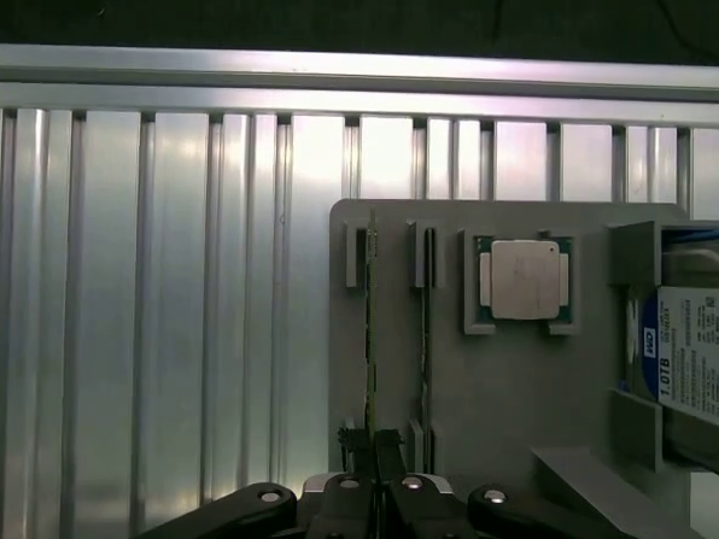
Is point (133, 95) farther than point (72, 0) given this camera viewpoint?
No

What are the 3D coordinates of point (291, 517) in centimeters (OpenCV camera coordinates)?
(-1.4, 5.3, 10.0)

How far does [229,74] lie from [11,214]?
15.1 centimetres

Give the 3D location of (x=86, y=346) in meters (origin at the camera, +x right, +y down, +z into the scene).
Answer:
(-0.157, 0.044, 0.268)

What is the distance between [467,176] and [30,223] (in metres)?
0.256

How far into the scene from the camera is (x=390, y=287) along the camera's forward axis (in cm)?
26.9

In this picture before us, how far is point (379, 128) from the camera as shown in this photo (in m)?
0.279

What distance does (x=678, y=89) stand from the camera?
288 mm

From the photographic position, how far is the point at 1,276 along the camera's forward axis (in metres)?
0.266

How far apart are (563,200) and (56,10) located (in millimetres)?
1303

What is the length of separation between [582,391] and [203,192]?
246 mm

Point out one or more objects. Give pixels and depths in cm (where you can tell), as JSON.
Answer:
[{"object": "blue-labelled hard drive", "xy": [694, 358], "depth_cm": 22.0}, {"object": "ram", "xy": [370, 323]}, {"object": "square silver processor", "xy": [525, 279], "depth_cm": 25.9}, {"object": "grey parts tray", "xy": [495, 396], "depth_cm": 27.1}]

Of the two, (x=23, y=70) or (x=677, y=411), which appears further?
(x=23, y=70)

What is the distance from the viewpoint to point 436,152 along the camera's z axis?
0.921 ft

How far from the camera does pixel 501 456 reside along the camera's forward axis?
0.270 m

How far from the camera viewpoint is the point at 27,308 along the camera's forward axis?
0.267 m

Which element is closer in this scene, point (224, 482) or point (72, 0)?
point (224, 482)

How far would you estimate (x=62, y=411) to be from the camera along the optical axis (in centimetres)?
26.7
